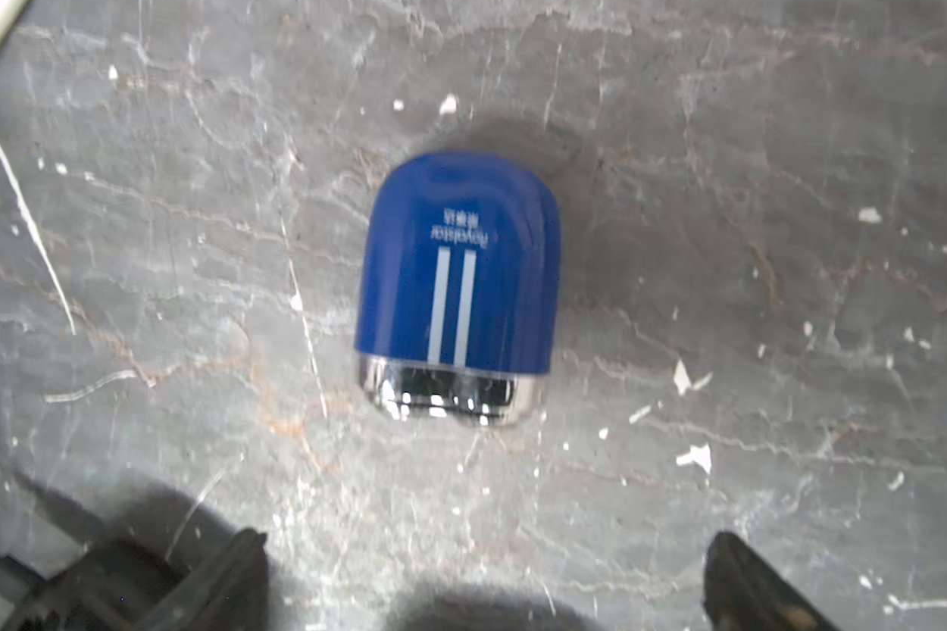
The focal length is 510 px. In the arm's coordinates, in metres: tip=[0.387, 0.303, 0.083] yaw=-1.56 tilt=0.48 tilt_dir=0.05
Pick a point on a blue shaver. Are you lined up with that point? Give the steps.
Blue shaver: pixel (461, 260)
Where the gripper would land: (500, 431)
Gap right in the image ≈ -0.010 m
Gap up in the image ≈ 0.051 m
Image right, in the arm's axes = (cos(yaw), sin(yaw)) = (cos(-1.56), sin(-1.56)) = (0.011, -1.000)
Image up, in the arm's axes = (-sin(yaw), cos(yaw)) = (1.000, 0.011)
Move = gap right · image right + gap up · image up = -0.010 · (0.011, -1.000) + 0.051 · (1.000, 0.011) = (0.051, 0.011) m
New position = tip + move = (0.387, 0.303) + (0.051, 0.011) = (0.438, 0.314) m
Length of the move = √(0.051² + 0.011²) = 0.052 m
Lined up (within 0.02 m)? 0.052 ≥ 0.02, so no
